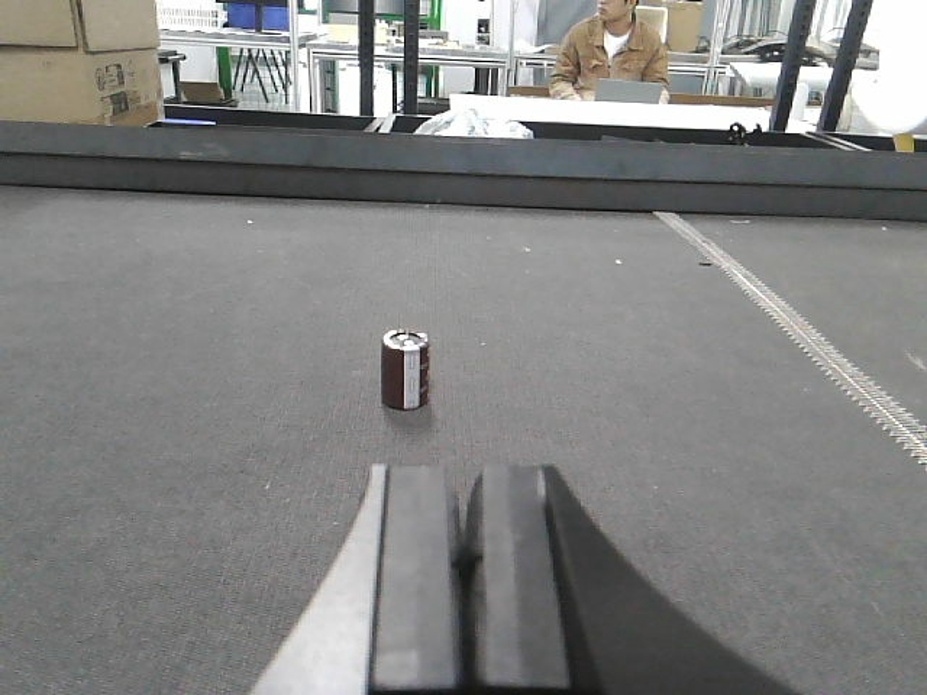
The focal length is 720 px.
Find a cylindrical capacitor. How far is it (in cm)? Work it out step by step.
Location: (403, 354)
Edge pixels: (404, 330), (404, 409)
Span in pixels = 409 - 330 = 79 px
Actual span ≈ 4.7 cm
Distance from the camera = focal length × actual span / span in pixels = 720 × 4.7 / 79 = 42.8 cm
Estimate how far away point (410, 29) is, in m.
1.741
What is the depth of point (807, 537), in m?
0.347
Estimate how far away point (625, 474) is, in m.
0.387
